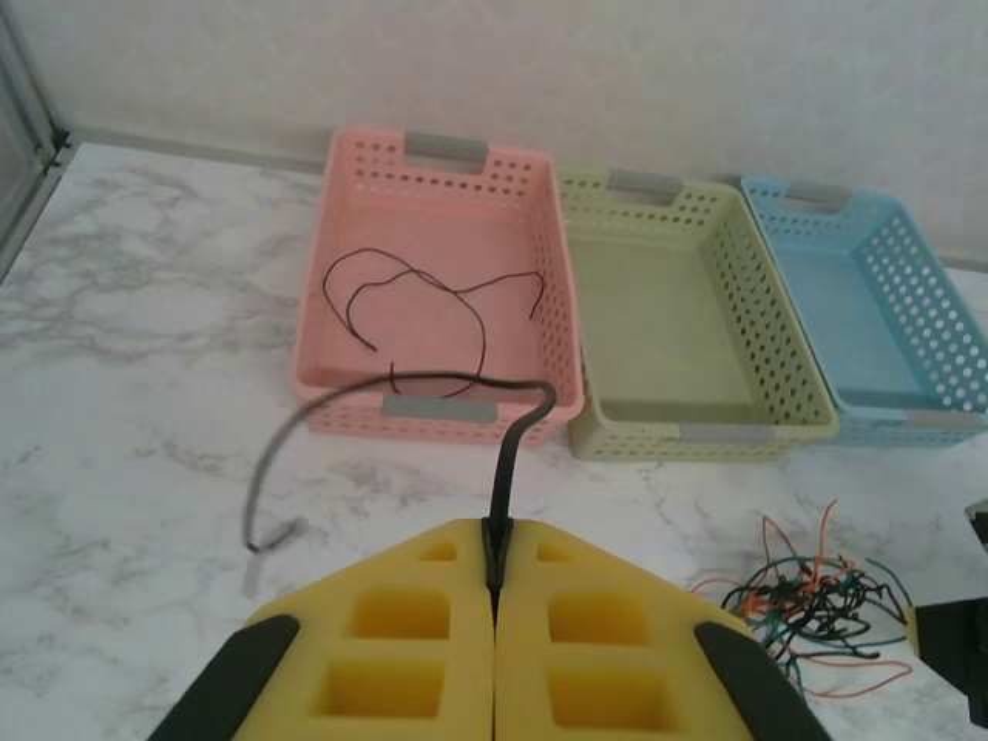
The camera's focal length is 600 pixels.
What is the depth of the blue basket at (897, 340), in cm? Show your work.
Actual span ~ 29.3 cm
Opposite edges: (837, 188), (929, 446)
Span in the image = sqrt((929 - 837)**2 + (446 - 188)**2) = 274 px
Distance = focal length * actual span / span in the image = 600 * 29.3 / 274 = 64.2 cm
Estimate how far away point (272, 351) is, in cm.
51.0
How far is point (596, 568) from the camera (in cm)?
7.5
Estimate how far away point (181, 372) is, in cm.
48.2
